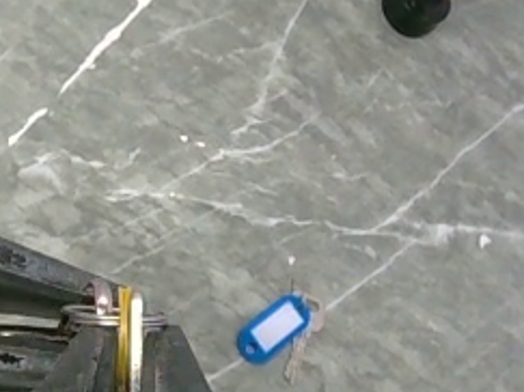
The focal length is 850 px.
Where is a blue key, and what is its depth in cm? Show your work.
Location: (287, 317)
Edge pixels: (242, 355), (305, 303)
Size in the image = √((305 − 242)² + (355 − 303)²) = 82 px
Physical size ≈ 4.8 cm
Distance from the camera = focal length × physical size ÷ size in the image = 850 × 4.8 ÷ 82 = 49.8 cm
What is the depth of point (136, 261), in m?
0.457
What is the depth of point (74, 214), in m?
0.453
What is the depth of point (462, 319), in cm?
51.8
